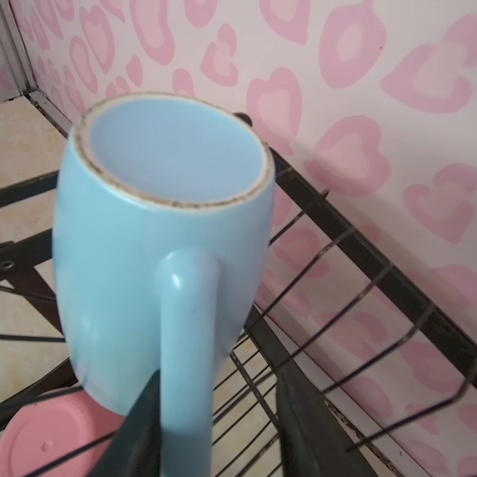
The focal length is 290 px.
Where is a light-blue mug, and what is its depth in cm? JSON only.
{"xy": [162, 229], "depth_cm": 6.7}
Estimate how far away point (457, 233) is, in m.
0.190
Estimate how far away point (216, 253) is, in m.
0.072
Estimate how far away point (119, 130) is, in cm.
8.3
